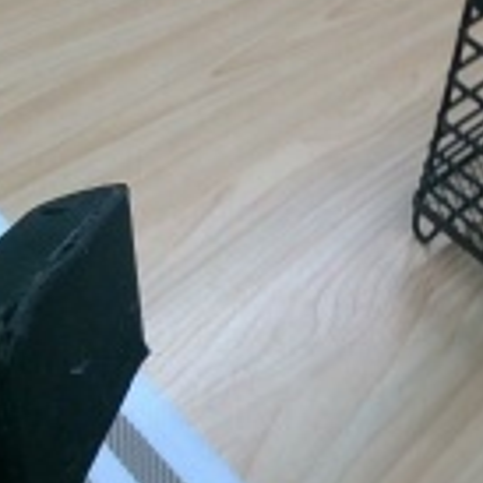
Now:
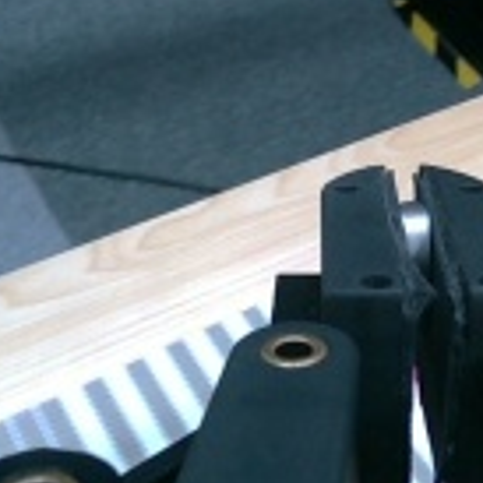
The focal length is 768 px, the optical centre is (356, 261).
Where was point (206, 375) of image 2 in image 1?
out of view
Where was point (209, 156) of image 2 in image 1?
hidden
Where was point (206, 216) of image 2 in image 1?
out of view
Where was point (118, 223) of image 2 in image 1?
out of view
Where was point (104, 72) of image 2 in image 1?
out of view
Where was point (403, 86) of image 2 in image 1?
out of view
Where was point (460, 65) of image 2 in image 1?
out of view
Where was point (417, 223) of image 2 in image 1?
moved
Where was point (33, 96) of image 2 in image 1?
out of view
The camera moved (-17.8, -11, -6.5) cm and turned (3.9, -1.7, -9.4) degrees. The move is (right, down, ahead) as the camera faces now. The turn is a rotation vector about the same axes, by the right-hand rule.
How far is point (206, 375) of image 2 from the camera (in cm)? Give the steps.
Same point in image 1: out of view, so can't triangulate
Estimated depth ≈ 39.2 cm
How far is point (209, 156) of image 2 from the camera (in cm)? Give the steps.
Same point in image 1: hidden, so can't triangulate
Estimated depth ≈ 140.6 cm
